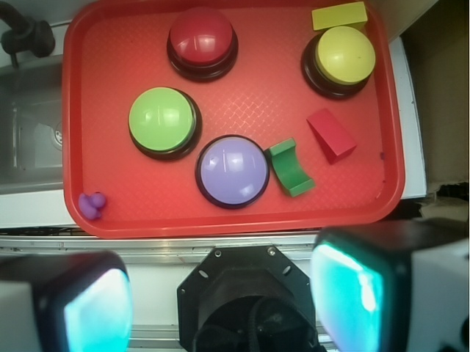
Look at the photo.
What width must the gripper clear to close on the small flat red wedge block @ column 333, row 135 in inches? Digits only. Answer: 1.4
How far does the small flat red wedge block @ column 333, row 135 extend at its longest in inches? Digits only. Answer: 2.5
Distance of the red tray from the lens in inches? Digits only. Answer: 12.0
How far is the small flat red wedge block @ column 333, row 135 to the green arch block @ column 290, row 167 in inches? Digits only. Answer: 2.5
